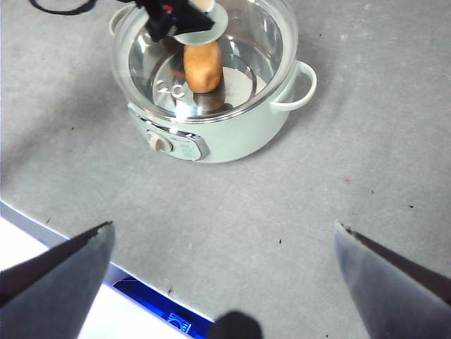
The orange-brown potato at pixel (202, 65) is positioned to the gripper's left.
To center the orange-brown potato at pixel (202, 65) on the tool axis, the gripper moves 1 in to the left and 2 in up.
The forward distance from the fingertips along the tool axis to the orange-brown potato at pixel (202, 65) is 13 in.
